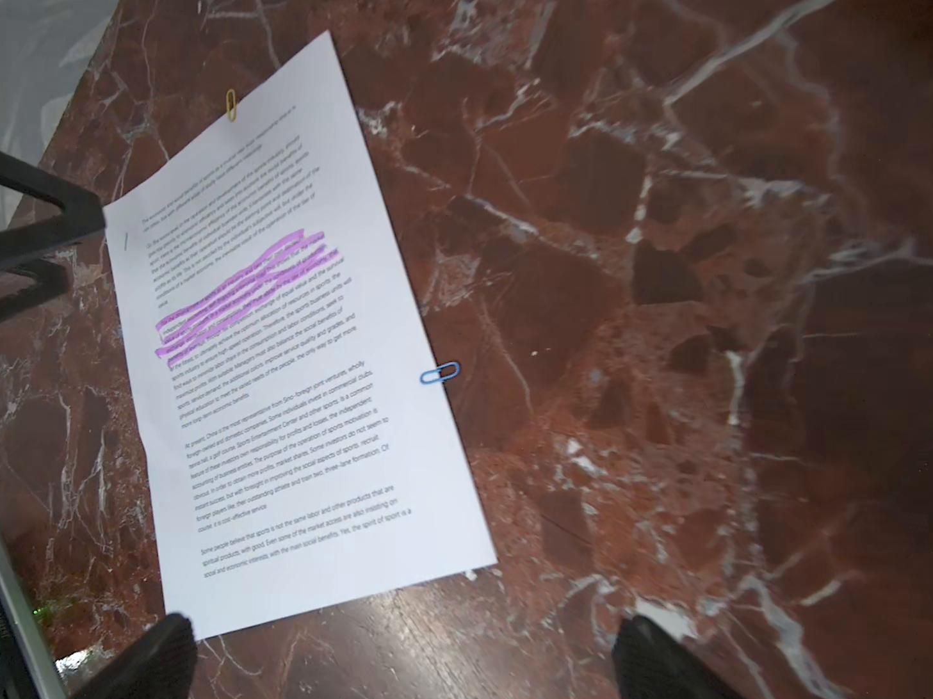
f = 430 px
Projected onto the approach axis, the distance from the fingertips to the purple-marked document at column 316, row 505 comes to 125mm.
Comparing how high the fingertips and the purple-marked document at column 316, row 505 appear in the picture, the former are lower.
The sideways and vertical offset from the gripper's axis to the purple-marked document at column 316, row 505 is 50mm to the left and 75mm down.
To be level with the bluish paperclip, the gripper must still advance 136mm.
